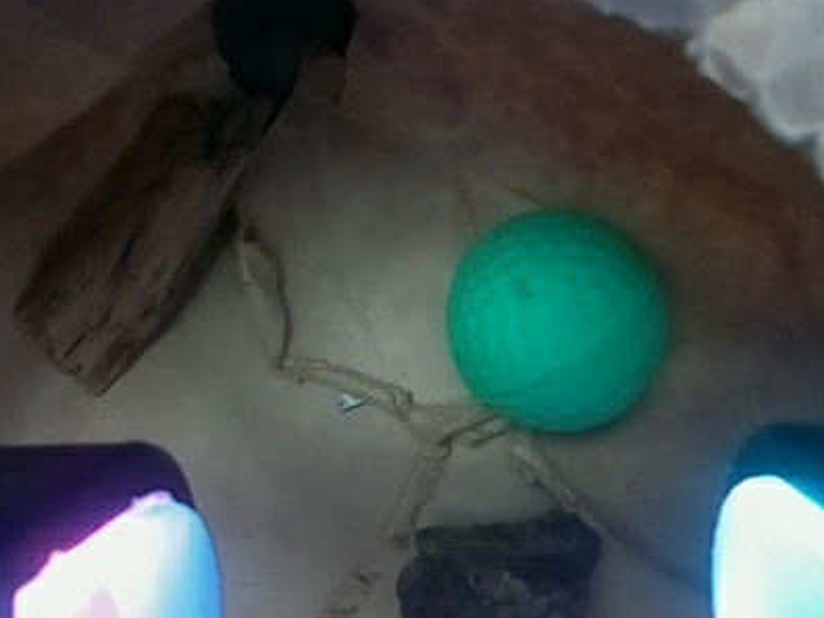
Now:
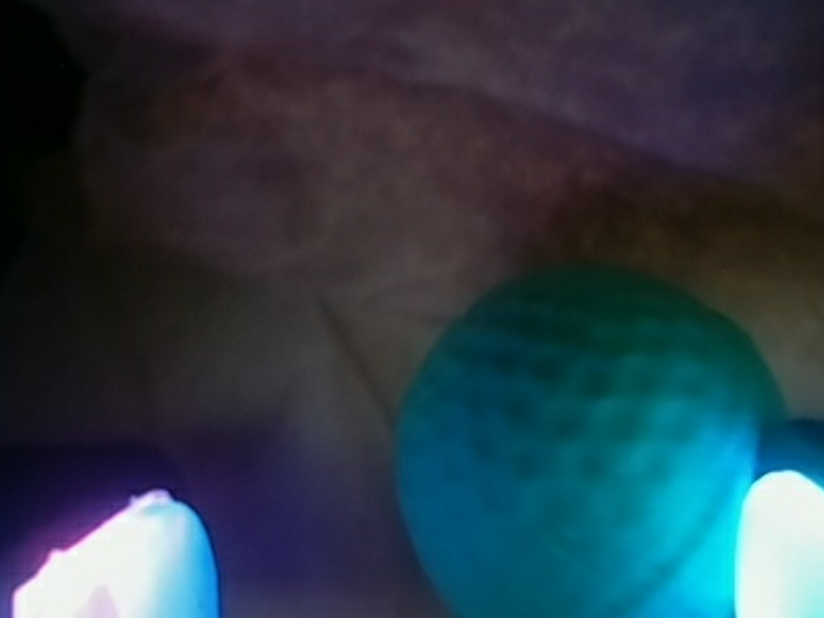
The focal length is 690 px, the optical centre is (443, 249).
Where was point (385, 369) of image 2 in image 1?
[484, 216]
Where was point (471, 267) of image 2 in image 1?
[549, 167]
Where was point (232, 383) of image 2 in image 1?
[393, 204]
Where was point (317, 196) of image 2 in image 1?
[470, 104]
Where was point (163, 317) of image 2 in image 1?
[362, 157]
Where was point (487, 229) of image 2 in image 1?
[564, 146]
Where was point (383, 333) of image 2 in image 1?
[488, 196]
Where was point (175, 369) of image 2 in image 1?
[363, 188]
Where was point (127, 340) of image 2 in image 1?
[339, 165]
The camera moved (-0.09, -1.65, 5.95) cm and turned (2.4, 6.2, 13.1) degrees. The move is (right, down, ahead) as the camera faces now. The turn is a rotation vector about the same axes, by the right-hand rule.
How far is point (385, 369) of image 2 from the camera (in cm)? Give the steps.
In image 1: (484, 216)
Lens distortion: small
Without the rotation = (484, 216) rotated by (-2.4, -6.2, -13.1) degrees = (405, 245)
Parallax in y = 245 − 369 = -124 px
Pixels from centre = 245 − 249 = -4 px
Depth = (focal length × move down − pixels from centre × move ahead) / parallax = (690 × (-1.65) − (-4) × 5.95) / (-124) = (-1138.5 − (-23.8)) / (-124) = -1114.7 / (-124) = 9.0 cm
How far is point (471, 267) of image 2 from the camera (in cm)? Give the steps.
In image 1: (549, 167)
Lens distortion: small
Without the rotation = (549, 167) rotated by (-2.4, -6.2, -13.1) degrees = (456, 183)
Parallax in y = 183 − 267 = -84 px
Pixels from centre = 183 − 249 = -66 px
Depth = (focal length × move down − pixels from centre × move ahead) / parallax = (690 × (-1.65) − (-66) × 5.95) / (-84) = (-1138.5 − (-392.7)) / (-84) = -745.8 / (-84) = 8.9 cm
